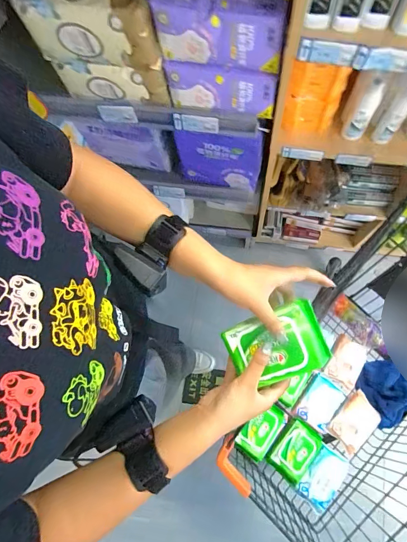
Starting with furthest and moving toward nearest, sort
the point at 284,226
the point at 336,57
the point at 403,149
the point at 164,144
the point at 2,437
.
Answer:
1. the point at 284,226
2. the point at 164,144
3. the point at 403,149
4. the point at 336,57
5. the point at 2,437

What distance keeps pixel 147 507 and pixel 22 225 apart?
65.17 inches

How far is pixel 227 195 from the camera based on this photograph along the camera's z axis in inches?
38.87

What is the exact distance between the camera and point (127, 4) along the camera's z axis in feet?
1.732

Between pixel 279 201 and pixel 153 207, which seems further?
pixel 279 201

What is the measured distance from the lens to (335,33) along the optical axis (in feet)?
1.595

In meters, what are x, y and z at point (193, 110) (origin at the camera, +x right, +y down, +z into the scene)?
(-0.014, -0.327, 0.680)

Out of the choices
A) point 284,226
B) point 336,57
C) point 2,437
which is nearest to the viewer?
point 2,437

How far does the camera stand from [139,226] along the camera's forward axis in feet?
1.293

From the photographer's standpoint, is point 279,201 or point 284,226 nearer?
point 279,201

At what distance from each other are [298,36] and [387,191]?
2.129 feet

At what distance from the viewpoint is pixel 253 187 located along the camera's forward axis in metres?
0.931

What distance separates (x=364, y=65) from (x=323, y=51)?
7.0 cm

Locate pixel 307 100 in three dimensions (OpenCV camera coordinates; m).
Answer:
(0.218, -0.351, 0.658)

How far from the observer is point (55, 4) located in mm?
529

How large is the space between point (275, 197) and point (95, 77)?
562mm

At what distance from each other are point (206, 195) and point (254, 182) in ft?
0.559

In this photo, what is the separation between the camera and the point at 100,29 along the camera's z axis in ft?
1.773

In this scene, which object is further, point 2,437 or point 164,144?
point 164,144

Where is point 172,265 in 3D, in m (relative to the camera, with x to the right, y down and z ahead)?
(-0.035, -0.006, 0.403)

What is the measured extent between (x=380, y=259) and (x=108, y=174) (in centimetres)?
65.3

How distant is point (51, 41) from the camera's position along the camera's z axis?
1.924 feet

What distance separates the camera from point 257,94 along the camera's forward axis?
0.615 m
